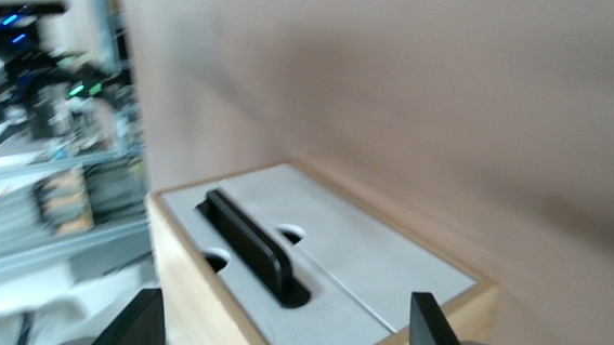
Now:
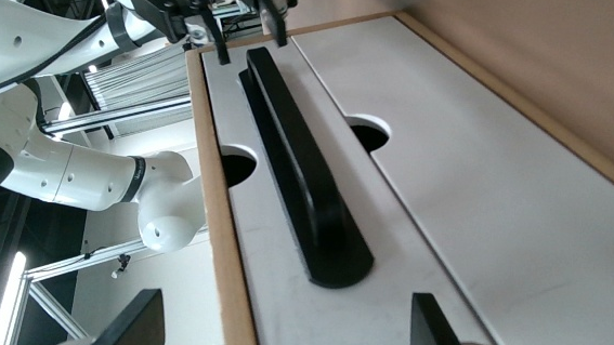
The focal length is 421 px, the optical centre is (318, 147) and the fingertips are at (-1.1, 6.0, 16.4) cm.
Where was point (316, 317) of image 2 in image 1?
[289, 321]
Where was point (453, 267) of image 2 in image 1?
[350, 290]
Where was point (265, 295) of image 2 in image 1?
[259, 318]
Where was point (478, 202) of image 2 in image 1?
[357, 261]
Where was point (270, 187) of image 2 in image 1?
[242, 268]
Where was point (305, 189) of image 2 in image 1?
[274, 260]
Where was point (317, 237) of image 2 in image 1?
[281, 286]
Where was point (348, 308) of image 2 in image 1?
[303, 315]
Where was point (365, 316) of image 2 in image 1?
[313, 316]
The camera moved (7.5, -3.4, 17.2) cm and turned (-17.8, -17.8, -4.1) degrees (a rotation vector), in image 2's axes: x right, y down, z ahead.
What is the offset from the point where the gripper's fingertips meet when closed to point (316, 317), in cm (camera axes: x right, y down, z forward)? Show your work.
In image 1: (289, 321)
Lens distortion: small
With the camera's turn undone = (289, 321) rotated by (17.8, 17.8, 4.1) degrees = (413, 185)
Parallax in y = 185 - 317 = -132 px
Pixels from centre = 185 - 147 = 38 px
Depth = (focal length * move down - pixels from centre * move ahead) / parallax = (421 * (-3.4) - 38 * 17.2) / (-132) = (-1431.4 - 653.6) / (-132) = -2085 / (-132) = 15.8 cm
Right of the camera = (x - centre x) * depth / focal length = (316 - 318) * 15.8 / 421 = -0.1 cm
Down from the camera = (y - centre y) * depth / focal length = (317 - 147) * 15.8 / 421 = 6.4 cm
From the fingertips = (right, down, depth) - fingertips = (-0.1, 6.4, 15.8) - (-1.1, 6.0, 16.4) = (1.0, 0.4, -0.6) cm
Would the fingertips close on that exact spot? yes
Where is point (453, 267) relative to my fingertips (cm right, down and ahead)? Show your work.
In image 1: (350, 290)
Lens distortion: small
With the camera's turn undone = (350, 290) rotated by (17.8, 17.8, 4.1) degrees = (478, 165)
Parallax in y = 165 - 267 = -102 px
Pixels from centre = 165 - 147 = 18 px
Depth = (focal length * move down - pixels from centre * move ahead) / parallax = (421 * (-3.4) - 18 * 17.2) / (-102) = (-1431.4 - 309.6) / (-102) = -1741 / (-102) = 17.1 cm
Right of the camera = (x - centre x) * depth / focal length = (453 - 318) * 17.1 / 421 = 5.5 cm
Down from the camera = (y - centre y) * depth / focal length = (267 - 147) * 17.1 / 421 = 4.9 cm
From the fingertips = (right, down, depth) - fingertips = (5.5, 4.9, 17.1) - (-1.1, 6.0, 16.4) = (6.6, -1.1, 0.7) cm
Would the fingertips close on that exact spot? no
